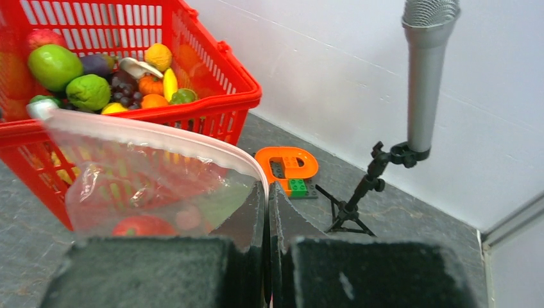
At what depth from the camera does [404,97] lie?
0.578 m

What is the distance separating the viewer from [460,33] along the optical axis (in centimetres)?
48.0

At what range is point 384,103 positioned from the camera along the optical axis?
0.604 meters

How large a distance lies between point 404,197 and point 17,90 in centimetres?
75.2

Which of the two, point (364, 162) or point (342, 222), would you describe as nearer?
point (342, 222)

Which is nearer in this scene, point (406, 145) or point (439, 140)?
point (406, 145)

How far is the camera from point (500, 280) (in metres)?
0.544

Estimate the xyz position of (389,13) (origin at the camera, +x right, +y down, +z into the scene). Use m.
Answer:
(0.222, -0.265, 0.517)

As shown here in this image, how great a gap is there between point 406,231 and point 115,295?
2.088 feet

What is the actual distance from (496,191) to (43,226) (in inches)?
33.36

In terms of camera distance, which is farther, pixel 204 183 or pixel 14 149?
pixel 14 149

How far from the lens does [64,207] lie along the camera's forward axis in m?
0.372

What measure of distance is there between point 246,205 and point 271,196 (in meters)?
0.015

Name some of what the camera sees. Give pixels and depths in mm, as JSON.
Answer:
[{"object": "pale-pink zipper", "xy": [160, 131], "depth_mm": 151}]

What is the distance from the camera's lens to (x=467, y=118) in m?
0.539

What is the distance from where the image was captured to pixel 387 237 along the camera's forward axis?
54.9 cm

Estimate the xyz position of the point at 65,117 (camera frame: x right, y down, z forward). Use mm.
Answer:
(-126, -23, 170)

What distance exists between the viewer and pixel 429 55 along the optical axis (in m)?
0.273
